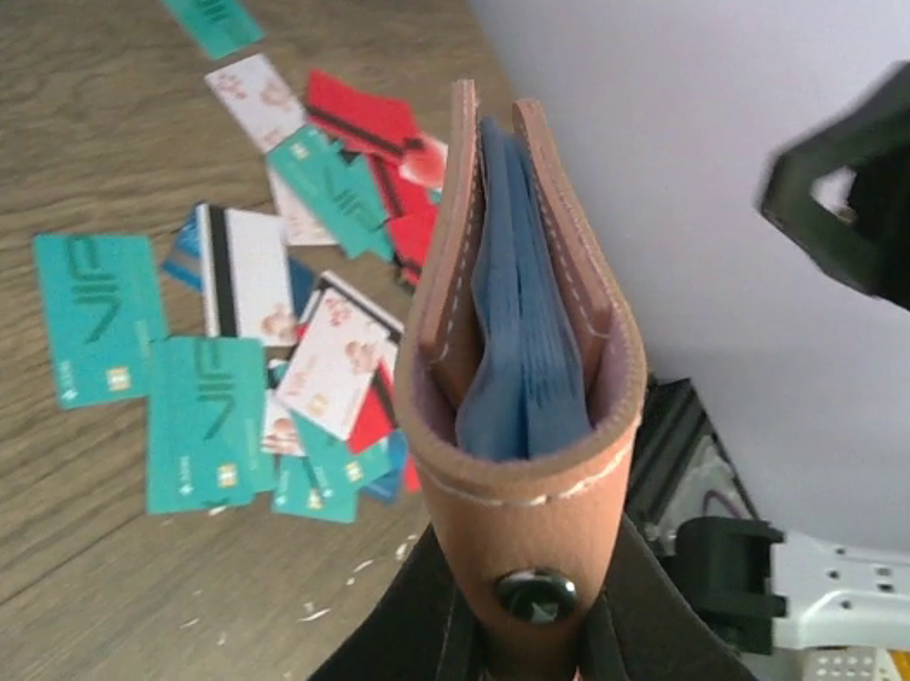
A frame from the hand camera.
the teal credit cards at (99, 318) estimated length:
8.7cm
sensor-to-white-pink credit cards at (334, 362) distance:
42.5cm
